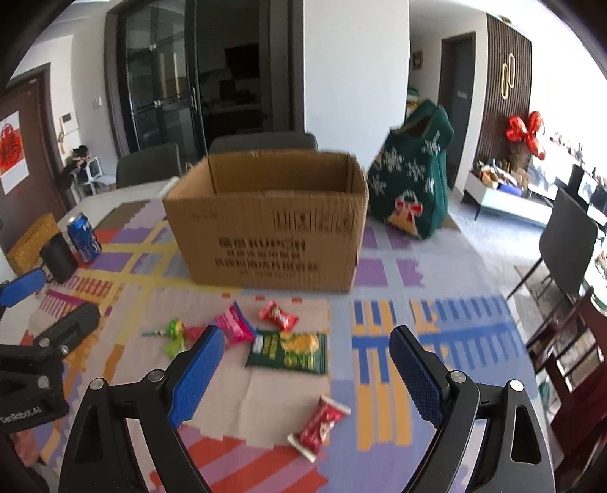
What would the flat dark-green pouch at pixel column 290, row 351 measure tip to tip? 85mm.
Give the depth of the flat dark-green pouch at pixel column 290, row 351 relative to the camera. 243mm from the camera.
